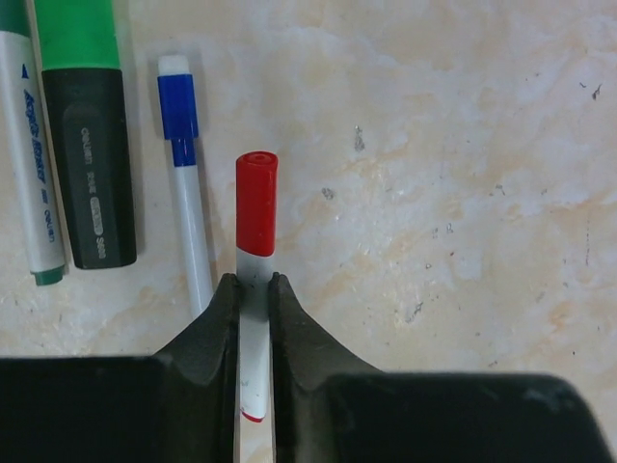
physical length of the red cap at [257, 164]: 3.1 cm
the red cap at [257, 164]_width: 1.1 cm
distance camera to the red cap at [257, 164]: 11.3 cm
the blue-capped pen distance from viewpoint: 15.1 cm
